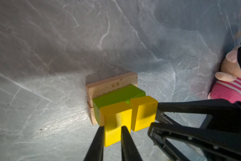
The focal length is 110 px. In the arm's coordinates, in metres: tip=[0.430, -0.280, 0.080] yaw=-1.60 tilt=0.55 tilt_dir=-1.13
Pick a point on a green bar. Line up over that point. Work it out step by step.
Green bar: pixel (116, 95)
Going straight down, the gripper lands at: (109, 130)
Gap right in the picture ≈ 0.026 m
Gap up in the picture ≈ 0.013 m
Picture right, in the arm's axes = (cos(yaw), sin(yaw)) = (cos(-1.60), sin(-1.60)) = (-0.029, -1.000)
Picture up, in the arm's axes = (-sin(yaw), cos(yaw)) = (1.000, -0.029)
Move = gap right × picture right + gap up × picture up = 0.026 × (-0.029, -1.000) + 0.013 × (1.000, -0.029) = (0.012, -0.026) m
Target = tip + move = (0.430, -0.280) + (0.012, -0.026) = (0.442, -0.306) m
Length of the move = √(0.012² + (-0.026)²) = 0.029 m
Lined up before moving (within 0.02 m)? 0.029 ≥ 0.02, so no
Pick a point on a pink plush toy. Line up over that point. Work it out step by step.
Pink plush toy: pixel (232, 76)
Going straight down, the gripper lands at: (109, 130)
Gap right in the picture ≈ 0.392 m
Gap up in the picture ≈ -0.009 m, after correcting for the viewing angle (in raw pixels, the point is above the landing spot)
Picture right, in the arm's axes = (cos(yaw), sin(yaw)) = (cos(-1.60), sin(-1.60)) = (-0.029, -1.000)
Picture up, in the arm's axes = (-sin(yaw), cos(yaw)) = (1.000, -0.029)
Move = gap right × picture right + gap up × picture up = 0.392 × (-0.029, -1.000) + (-0.009) × (1.000, -0.029) = (-0.020, -0.392) m
Target = tip + move = (0.430, -0.280) + (-0.020, -0.392) = (0.410, -0.672) m
Length of the move = √((-0.020)² + (-0.392)²) = 0.393 m
Lined up before moving (within 0.02 m)? 0.393 ≥ 0.02, so no
